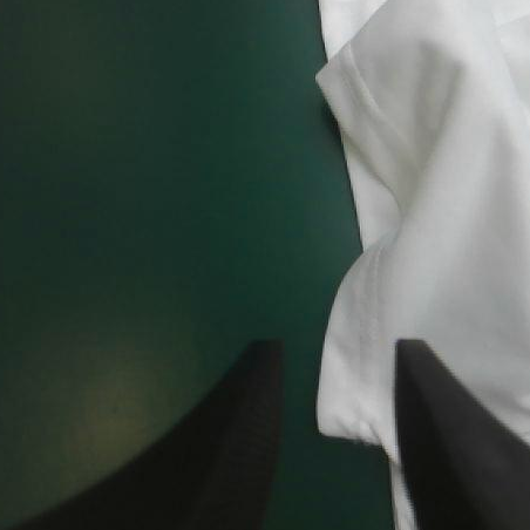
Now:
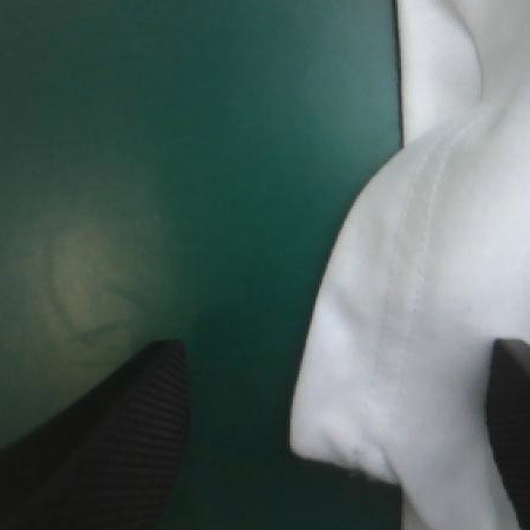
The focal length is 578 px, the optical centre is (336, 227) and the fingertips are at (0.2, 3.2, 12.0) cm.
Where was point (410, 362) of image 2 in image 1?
[377, 371]
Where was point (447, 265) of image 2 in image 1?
[387, 311]
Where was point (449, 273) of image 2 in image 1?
[389, 315]
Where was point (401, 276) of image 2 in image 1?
[366, 321]
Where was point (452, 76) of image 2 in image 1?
[383, 212]
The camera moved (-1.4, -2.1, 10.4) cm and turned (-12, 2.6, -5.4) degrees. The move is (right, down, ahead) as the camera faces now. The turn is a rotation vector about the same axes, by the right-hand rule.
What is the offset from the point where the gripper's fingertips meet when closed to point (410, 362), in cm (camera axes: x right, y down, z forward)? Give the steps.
In image 1: (377, 371)
Lens distortion: small
Without the rotation = (377, 371) rotated by (12, -2.6, 5.4) degrees = (342, 249)
Shift in y = 249 − 362 = -113 px
Pixels from centre = 249 − 227 = 22 px
Depth = (focal length × move down − pixels from centre × move ahead) ÷ shift = (578 × (-2.1) − 22 × 10.4) ÷ (-113) = (-1213.8 − 228.8) ÷ (-113) = -1442.6 ÷ (-113) = 12.8 cm
Right of the camera = (x − centre x) × depth ÷ focal length = (410 − 336) × 12.8 ÷ 578 = 1.6 cm
Down from the camera = (y − centre y) × depth ÷ focal length = (362 − 227) × 12.8 ÷ 578 = 3.0 cm
From the fingertips = (right, down, depth) − fingertips = (1.6, 3.0, 12.8) − (0.2, 3.2, 12.0) = (1.4, -0.2, 0.8) cm
Is that point where the fingertips would close? maybe
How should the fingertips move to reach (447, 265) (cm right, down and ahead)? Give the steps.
In image 1: (387, 311)
Lens distortion: small
Without the rotation = (387, 311) rotated by (12, -2.6, 5.4) degrees = (358, 193)
Shift in x = 358 − 447 = -89 px
Pixels from centre = 358 − 336 = 22 px
Depth = (focal length × move right − pixels from centre × move ahead) ÷ shift = (578 × (-1.4) − 22 × 10.4) ÷ (-89) = (-809.2 − 228.8) ÷ (-89) = -1038 ÷ (-89) = 11.7 cm
Right of the camera = (x − centre x) × depth ÷ focal length = (447 − 336) × 11.7 ÷ 578 = 2.2 cm
Down from the camera = (y − centre y) × depth ÷ focal length = (265 − 227) × 11.7 ÷ 578 = 0.8 cm
From the fingertips = (right, down, depth) − fingertips = (2.2, 0.8, 11.7) − (0.2, 3.2, 12.0) = (2.0, -2.4, -0.3) cm
Is that point where the fingertips would close? no
